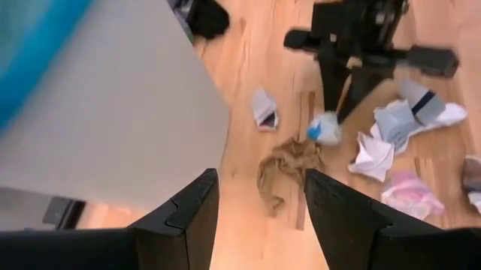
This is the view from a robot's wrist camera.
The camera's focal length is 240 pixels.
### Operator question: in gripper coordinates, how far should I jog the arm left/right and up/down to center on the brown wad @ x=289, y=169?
5.1cm right; 9.3cm down

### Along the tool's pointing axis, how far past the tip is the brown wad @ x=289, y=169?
19.0cm

